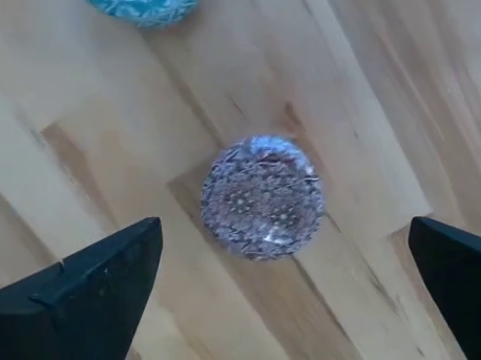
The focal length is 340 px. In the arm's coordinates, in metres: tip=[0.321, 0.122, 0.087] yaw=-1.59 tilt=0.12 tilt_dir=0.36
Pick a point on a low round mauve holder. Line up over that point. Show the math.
Low round mauve holder: pixel (263, 196)
Where the gripper would land: (287, 183)
Offset right in the image ≈ -0.011 m
Offset up in the image ≈ -0.006 m
Image right, in the arm's axes = (cos(yaw), sin(yaw)) = (cos(-1.59), sin(-1.59)) = (-0.019, -1.000)
Image up, in the arm's axes = (-sin(yaw), cos(yaw)) = (1.000, -0.019)
Move = offset right × image right + offset up × image up = -0.011 × (-0.019, -1.000) + (-0.006) × (1.000, -0.019) = (-0.006, 0.011) m
Target = tip + move = (0.321, 0.122) + (-0.006, 0.011) = (0.315, 0.133) m
Distance to move = √((-0.006)² + 0.011²) = 0.013 m
Lined up before moving (within 0.02 m)? 0.013 < 0.02, so yes
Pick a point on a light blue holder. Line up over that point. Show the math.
Light blue holder: pixel (142, 1)
Where the gripper would land: (287, 183)
Offset right in the image ≈ -0.063 m
Offset up in the image ≈ 0.079 m
Image right, in the arm's axes = (cos(yaw), sin(yaw)) = (cos(-1.59), sin(-1.59)) = (-0.019, -1.000)
Image up, in the arm's axes = (-sin(yaw), cos(yaw)) = (1.000, -0.019)
Move = offset right × image right + offset up × image up = -0.063 × (-0.019, -1.000) + 0.079 × (1.000, -0.019) = (0.080, 0.061) m
Target = tip + move = (0.321, 0.122) + (0.080, 0.061) = (0.401, 0.183) m
Distance to move = √(0.080² + 0.061²) = 0.101 m
Lined up before moving (within 0.02 m)? 0.101 ≥ 0.02, so no
